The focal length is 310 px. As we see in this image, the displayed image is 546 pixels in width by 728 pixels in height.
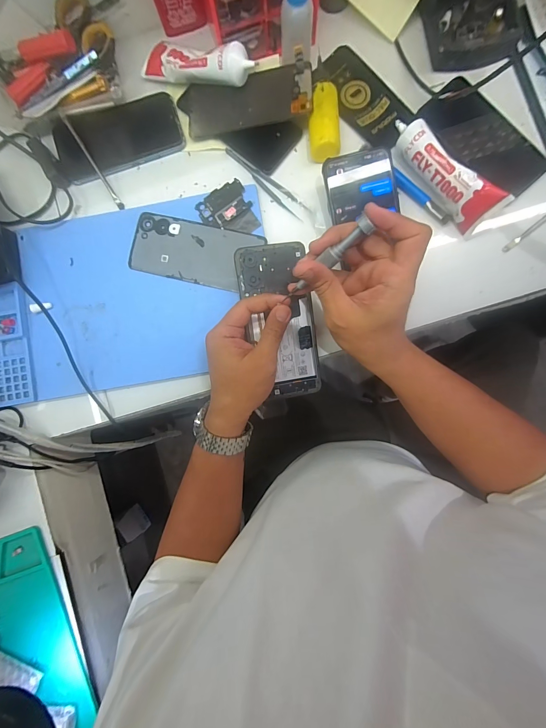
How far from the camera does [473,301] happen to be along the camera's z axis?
37.7 centimetres

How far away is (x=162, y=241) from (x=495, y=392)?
66.6 centimetres

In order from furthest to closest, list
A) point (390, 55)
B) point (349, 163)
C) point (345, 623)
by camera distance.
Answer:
point (390, 55)
point (349, 163)
point (345, 623)

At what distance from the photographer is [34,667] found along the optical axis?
0.360m

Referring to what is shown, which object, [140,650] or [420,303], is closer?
[140,650]

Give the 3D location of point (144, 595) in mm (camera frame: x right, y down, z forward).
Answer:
(-137, 247, 328)

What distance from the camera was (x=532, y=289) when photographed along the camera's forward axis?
0.370 m

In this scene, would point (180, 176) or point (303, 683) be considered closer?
point (303, 683)

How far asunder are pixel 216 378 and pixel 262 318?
0.082 meters

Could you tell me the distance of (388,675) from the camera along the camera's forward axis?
16.5cm

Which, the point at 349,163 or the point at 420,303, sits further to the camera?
the point at 420,303

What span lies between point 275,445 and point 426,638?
35.1 cm

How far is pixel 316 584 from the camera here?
22.8 centimetres

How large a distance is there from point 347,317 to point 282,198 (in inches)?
8.24

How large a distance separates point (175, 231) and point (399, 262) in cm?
27.0

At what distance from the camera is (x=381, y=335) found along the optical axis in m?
0.274

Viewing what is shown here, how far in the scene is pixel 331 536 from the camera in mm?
269

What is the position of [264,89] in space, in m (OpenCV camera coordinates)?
(-0.011, -0.336, 0.377)

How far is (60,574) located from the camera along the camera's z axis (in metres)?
0.372

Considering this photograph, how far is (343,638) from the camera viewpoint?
7.40 inches

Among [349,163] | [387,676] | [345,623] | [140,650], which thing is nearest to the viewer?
[387,676]

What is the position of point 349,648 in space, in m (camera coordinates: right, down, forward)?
(0.045, 0.168, 0.182)

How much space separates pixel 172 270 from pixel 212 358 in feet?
0.474
